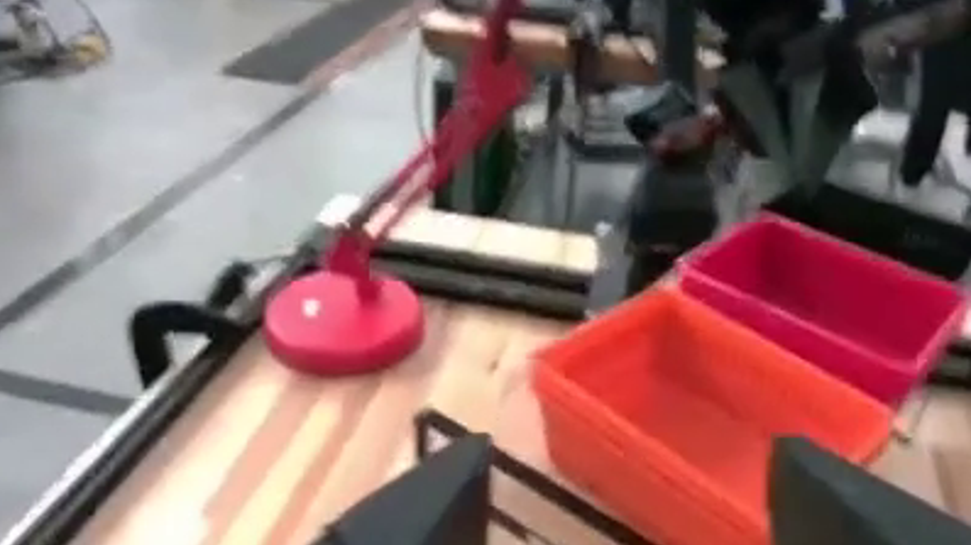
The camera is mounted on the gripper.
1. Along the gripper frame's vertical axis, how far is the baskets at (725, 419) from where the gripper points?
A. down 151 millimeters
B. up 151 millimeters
A. down 151 millimeters
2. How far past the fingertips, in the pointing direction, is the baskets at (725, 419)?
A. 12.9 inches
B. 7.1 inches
A. 12.9 inches
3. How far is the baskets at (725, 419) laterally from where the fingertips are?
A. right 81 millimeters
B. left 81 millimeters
A. right 81 millimeters
